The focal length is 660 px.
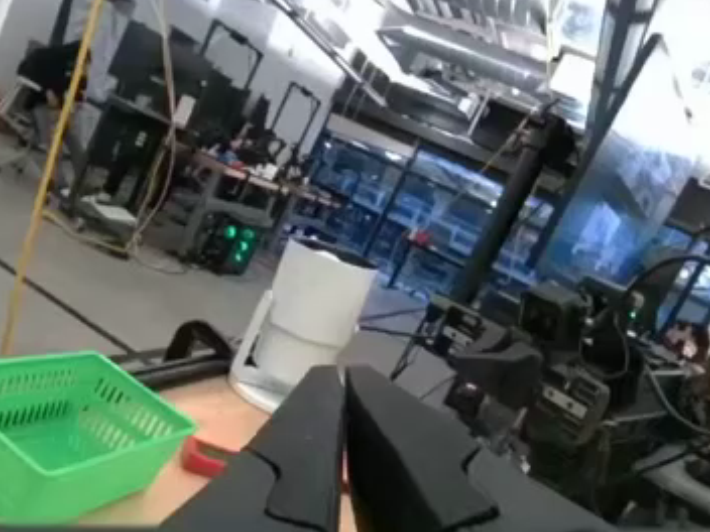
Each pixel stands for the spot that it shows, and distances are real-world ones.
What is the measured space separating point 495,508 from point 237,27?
5043mm

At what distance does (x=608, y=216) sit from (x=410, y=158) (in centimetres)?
325.3

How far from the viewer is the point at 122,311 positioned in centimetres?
312.3

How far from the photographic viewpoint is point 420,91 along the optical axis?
4.717 metres

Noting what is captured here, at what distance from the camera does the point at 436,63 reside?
466.6 centimetres

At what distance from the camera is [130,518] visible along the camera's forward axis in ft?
1.362

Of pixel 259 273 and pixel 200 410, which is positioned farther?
pixel 259 273

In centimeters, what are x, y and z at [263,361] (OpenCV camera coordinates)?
(-10.4, 10.7, 72.0)

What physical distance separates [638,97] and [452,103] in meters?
3.568

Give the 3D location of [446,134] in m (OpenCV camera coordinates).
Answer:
(0.610, -0.905, 4.594)

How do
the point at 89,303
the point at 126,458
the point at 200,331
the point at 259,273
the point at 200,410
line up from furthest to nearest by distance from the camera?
1. the point at 259,273
2. the point at 89,303
3. the point at 200,331
4. the point at 200,410
5. the point at 126,458

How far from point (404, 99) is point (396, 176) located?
56.9 cm

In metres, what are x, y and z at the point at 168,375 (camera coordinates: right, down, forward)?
(-0.186, 0.109, 0.631)

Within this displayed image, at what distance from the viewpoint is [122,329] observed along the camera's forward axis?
2.891 m

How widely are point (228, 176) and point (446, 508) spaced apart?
4.579 meters

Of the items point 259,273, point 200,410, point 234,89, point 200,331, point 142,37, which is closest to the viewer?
point 200,410

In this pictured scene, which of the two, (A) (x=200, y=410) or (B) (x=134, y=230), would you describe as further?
(B) (x=134, y=230)

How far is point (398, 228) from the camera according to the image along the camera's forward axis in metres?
4.670

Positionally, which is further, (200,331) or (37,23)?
(37,23)

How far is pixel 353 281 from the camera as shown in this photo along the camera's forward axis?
0.698 meters

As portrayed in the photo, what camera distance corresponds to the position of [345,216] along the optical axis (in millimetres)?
4740

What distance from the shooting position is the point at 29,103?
173.36 inches

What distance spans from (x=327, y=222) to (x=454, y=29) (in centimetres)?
158.5
